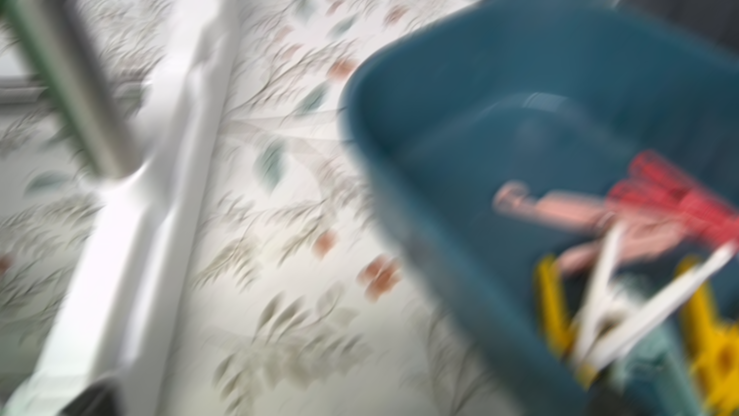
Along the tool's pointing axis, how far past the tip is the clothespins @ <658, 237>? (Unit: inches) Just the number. 4.2
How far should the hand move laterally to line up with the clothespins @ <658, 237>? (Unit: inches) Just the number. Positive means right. 5.0
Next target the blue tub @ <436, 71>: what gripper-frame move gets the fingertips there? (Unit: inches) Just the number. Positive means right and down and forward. (1.4, -0.4, 6.7)
